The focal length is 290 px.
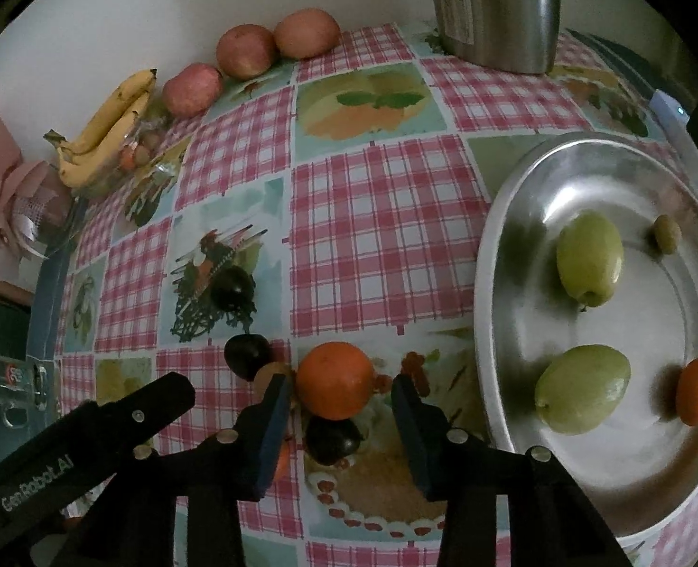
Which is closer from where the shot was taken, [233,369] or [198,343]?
[233,369]

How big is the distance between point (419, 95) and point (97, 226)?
0.417m

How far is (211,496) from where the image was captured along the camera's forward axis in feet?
0.158

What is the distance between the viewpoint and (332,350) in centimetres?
12.4

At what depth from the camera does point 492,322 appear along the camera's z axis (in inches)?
4.11

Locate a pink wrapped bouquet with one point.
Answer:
(3, 190)

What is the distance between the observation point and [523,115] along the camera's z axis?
16.4 cm

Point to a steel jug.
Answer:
(498, 23)

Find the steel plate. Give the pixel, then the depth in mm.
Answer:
[496,284], 112 mm

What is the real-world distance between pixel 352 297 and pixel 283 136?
0.150 m

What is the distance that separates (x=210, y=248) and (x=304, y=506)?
0.612ft

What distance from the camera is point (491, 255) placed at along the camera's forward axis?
0.369 ft

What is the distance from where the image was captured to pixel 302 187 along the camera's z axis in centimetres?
19.2

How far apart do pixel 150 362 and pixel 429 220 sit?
22.7cm

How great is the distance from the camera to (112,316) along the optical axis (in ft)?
0.720

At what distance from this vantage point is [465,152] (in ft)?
0.548

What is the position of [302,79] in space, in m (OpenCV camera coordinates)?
(-0.044, -0.211, 0.242)

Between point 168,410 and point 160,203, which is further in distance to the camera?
point 160,203

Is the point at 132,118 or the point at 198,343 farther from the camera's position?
the point at 132,118

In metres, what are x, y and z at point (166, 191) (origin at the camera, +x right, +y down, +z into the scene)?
(-0.184, -0.098, 0.245)

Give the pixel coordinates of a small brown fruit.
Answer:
(665, 233)

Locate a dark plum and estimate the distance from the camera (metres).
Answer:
[333, 439], 0.120 metres
